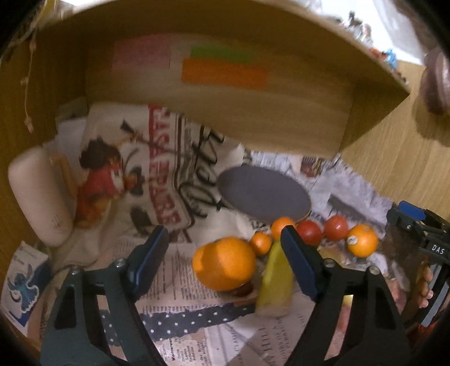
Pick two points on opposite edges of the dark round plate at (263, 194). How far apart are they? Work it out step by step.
Actual span ≈ 19.0 cm
Edges: (216, 180), (311, 209)
Span in pixels = √((311 - 216)² + (209 - 180)²) = 99 px
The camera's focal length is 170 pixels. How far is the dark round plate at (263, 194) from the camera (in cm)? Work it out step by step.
Depth = focal length · actual span / span in pixels = 170 · 19.0 / 99 = 32.6 cm
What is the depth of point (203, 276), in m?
0.15
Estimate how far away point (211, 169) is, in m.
0.38
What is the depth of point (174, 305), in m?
0.14
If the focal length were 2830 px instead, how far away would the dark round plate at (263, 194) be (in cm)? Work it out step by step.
Depth = focal length · actual span / span in pixels = 2830 · 19.0 / 99 = 543.1 cm
